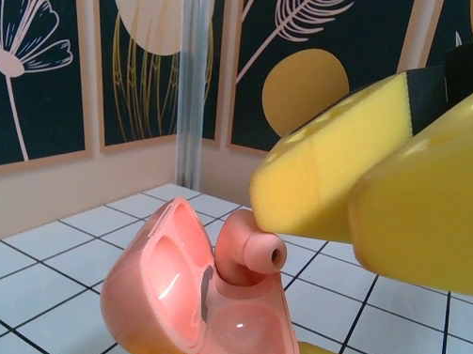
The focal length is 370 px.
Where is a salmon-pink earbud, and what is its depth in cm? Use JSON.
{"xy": [250, 253], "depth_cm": 9.7}
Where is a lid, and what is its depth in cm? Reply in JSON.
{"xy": [175, 265], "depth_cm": 8.1}
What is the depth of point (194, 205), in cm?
76.2
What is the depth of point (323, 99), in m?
0.70
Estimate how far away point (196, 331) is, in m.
0.07
